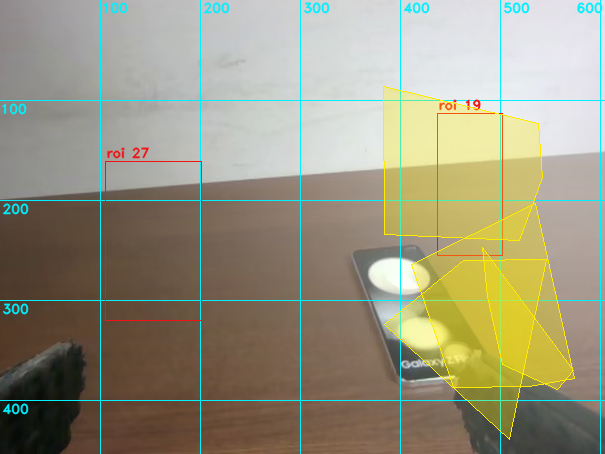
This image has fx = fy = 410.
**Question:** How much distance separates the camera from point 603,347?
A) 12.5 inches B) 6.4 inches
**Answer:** A) 12.5 inches

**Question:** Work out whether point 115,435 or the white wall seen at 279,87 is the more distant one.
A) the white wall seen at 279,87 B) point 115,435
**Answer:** A) the white wall seen at 279,87

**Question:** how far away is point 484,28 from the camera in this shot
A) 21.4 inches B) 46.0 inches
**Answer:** A) 21.4 inches

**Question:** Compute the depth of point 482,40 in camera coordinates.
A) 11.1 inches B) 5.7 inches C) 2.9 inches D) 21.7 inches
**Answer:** D) 21.7 inches

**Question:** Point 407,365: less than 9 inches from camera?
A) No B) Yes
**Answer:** A) No

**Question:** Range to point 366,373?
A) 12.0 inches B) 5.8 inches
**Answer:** A) 12.0 inches

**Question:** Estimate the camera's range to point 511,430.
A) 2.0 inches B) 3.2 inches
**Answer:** B) 3.2 inches

